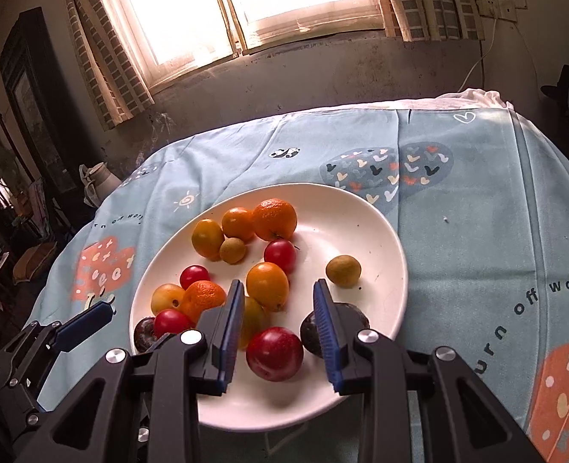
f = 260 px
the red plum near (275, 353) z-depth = 15.2 centimetres
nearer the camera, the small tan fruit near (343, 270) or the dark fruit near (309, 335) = The dark fruit
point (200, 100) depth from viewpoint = 98.1 centimetres
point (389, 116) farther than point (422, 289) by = 20.9 centimetres
